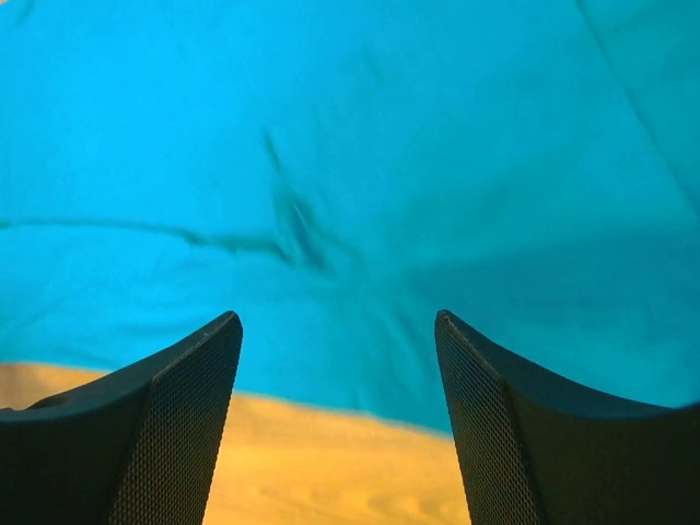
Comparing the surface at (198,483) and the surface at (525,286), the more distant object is the surface at (525,286).
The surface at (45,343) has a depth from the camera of 406 millimeters.
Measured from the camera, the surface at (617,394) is 192 millimeters away.
